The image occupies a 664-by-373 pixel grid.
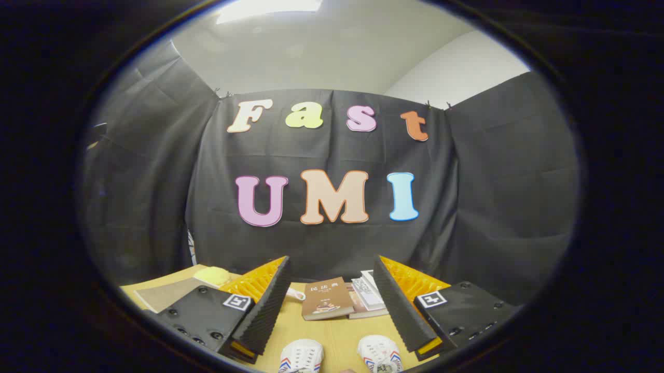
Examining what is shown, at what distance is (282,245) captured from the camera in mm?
843

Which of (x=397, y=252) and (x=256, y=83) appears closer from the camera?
(x=397, y=252)

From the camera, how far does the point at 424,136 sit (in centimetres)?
101.2

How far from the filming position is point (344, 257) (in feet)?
2.854

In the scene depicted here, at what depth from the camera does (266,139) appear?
3.075 feet

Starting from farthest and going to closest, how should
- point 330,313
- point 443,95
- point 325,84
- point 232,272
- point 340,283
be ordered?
point 325,84 > point 443,95 > point 232,272 > point 340,283 > point 330,313

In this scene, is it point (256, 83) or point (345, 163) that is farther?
point (256, 83)

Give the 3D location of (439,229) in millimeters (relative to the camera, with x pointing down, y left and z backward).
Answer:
(255, -632, -889)

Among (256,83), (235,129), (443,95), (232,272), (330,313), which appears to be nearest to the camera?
(330,313)

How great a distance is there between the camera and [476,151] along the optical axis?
31.05 inches

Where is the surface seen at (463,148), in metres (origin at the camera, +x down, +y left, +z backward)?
(-0.362, -0.895, -0.912)

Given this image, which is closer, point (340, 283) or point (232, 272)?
point (340, 283)

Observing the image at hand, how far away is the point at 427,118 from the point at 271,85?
85.99 inches

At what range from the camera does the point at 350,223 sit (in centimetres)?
90.2

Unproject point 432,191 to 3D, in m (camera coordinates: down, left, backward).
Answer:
(-0.012, -0.591, -0.931)

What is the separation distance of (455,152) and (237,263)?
1.658 meters

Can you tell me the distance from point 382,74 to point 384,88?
37.3 cm

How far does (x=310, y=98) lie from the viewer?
1012 mm

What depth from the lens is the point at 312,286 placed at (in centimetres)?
59.9

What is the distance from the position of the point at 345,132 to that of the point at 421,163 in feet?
1.743

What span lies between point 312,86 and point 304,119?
1.858 metres

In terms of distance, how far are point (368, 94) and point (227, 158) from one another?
1.104 meters

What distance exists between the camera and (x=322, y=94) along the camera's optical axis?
40.16 inches
